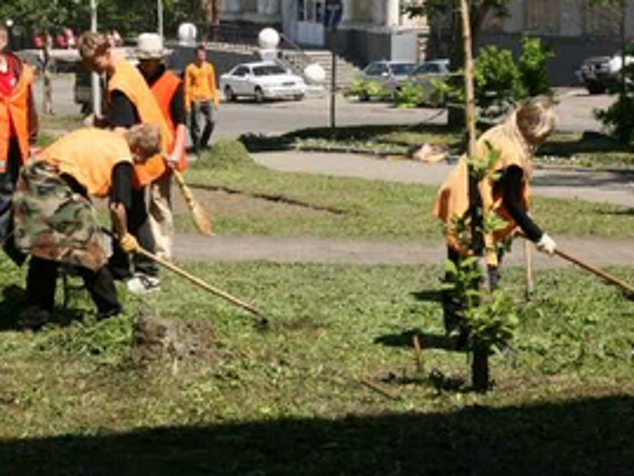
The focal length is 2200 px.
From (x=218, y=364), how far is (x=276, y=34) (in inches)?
2413

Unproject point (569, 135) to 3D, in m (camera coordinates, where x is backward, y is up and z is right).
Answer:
(-34.67, 1.62, 3.98)

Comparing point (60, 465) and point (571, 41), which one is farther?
point (571, 41)

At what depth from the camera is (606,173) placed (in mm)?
25370

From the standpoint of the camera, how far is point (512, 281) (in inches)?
540

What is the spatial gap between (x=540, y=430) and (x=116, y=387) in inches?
78.7

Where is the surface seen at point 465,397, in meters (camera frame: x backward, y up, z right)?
(-9.25, -0.67, 0.63)

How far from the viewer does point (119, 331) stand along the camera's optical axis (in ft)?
34.9

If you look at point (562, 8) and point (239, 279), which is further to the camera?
point (562, 8)

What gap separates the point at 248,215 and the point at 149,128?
7.00 metres

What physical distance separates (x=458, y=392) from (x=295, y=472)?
6.19 feet

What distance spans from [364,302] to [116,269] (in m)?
1.46

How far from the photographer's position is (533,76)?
2981 cm

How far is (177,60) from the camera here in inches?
2940

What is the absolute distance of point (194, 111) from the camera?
2892 centimetres

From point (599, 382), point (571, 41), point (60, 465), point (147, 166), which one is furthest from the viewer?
point (571, 41)

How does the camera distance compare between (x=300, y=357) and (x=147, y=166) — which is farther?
(x=147, y=166)

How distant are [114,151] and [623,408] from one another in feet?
11.7

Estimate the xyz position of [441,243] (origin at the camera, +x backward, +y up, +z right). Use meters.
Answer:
(-16.29, -0.04, 0.93)

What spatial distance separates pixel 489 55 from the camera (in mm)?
29830

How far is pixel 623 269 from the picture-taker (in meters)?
14.6

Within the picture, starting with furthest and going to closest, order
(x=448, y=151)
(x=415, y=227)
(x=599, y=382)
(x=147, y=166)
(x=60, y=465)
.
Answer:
1. (x=448, y=151)
2. (x=415, y=227)
3. (x=147, y=166)
4. (x=599, y=382)
5. (x=60, y=465)

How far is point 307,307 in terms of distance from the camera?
40.8 ft
